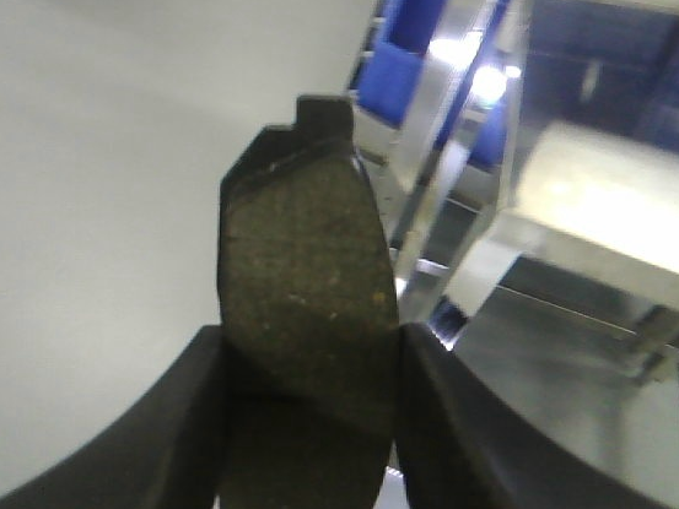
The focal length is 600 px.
From where this photo was taken, how far away is the surface at 182,167?
=> 4.9 feet.
I'd like the distance from the camera to the surface at 533,292.
=> 5.0 feet.
Of the surface at 357,266 and the surface at 209,306, is the latter farther from the camera?
=> Yep.
